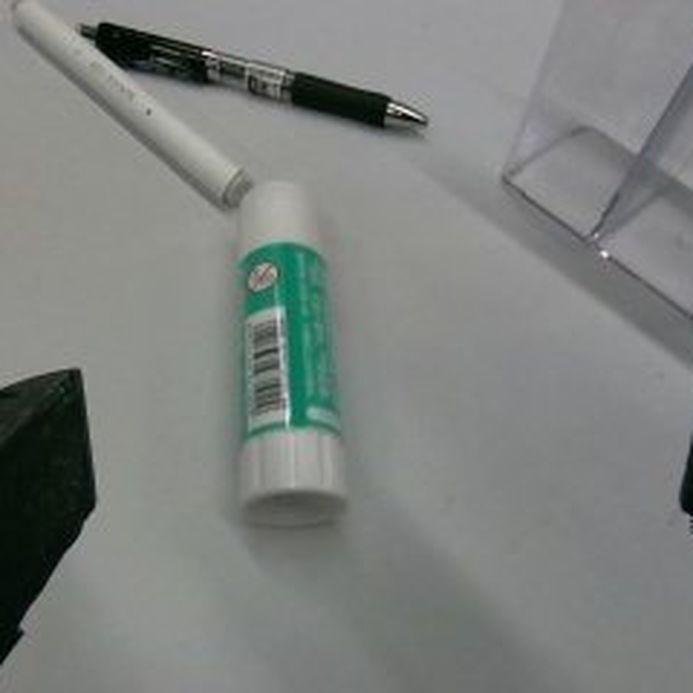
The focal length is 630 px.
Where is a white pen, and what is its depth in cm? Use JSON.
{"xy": [183, 145], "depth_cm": 21.7}
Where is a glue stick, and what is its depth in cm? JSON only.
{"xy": [293, 457], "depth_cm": 13.9}
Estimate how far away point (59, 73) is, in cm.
25.1
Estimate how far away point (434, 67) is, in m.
0.271
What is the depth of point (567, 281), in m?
0.208
